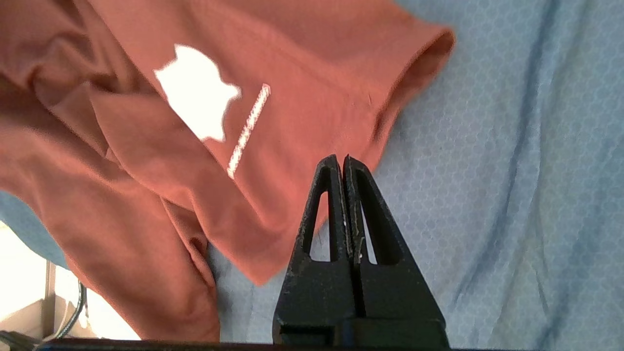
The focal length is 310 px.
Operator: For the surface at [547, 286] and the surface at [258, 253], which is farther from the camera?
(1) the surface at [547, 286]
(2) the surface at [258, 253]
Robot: (2)
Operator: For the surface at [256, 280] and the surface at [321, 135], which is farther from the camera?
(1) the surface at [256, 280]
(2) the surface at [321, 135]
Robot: (1)
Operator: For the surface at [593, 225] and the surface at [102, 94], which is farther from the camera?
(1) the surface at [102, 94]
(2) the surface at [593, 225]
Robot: (1)
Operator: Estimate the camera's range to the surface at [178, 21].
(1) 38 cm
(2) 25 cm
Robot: (2)
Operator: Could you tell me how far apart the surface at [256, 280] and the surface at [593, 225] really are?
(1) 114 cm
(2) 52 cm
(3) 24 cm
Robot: (3)
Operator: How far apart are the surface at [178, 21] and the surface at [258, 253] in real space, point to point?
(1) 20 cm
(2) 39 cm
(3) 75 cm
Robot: (1)
